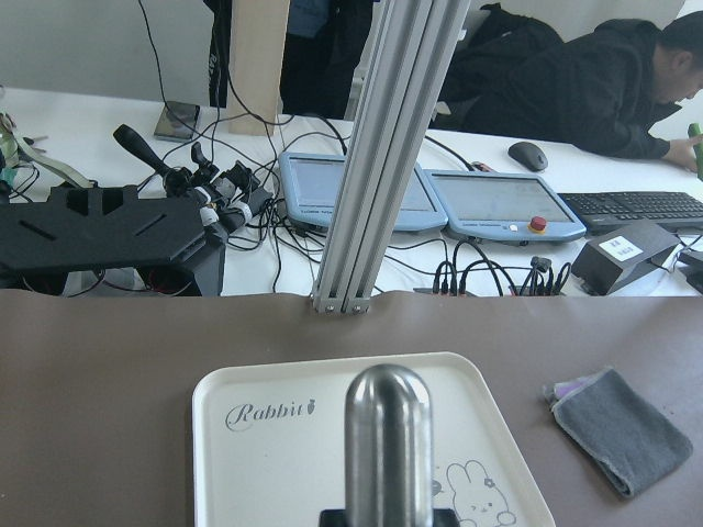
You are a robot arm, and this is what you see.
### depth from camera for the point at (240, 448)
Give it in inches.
Roughly 19.6 in.

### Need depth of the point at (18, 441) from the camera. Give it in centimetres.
Its depth is about 46.0 cm.

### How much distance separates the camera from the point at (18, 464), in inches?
Somewhere near 17.5 in.

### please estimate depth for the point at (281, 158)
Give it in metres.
Roughly 0.971 m from the viewpoint.

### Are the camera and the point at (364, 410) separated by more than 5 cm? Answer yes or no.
Yes.

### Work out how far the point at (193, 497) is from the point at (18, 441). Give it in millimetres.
Around 168 mm, point to point.

